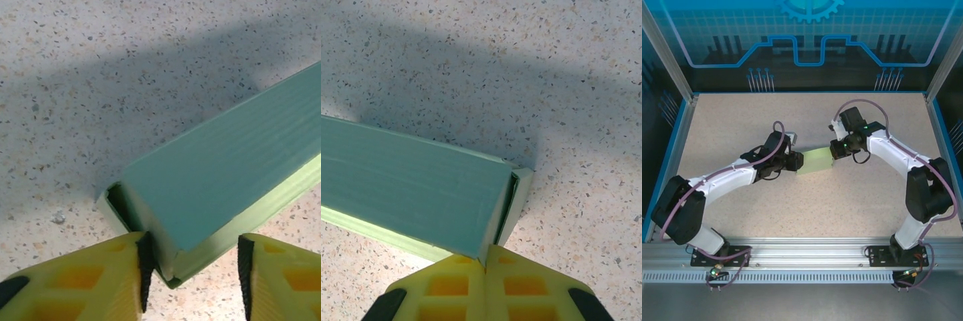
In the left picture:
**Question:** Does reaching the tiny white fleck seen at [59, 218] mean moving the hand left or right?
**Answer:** left

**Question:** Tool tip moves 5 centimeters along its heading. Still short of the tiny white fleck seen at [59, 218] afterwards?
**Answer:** Yes.

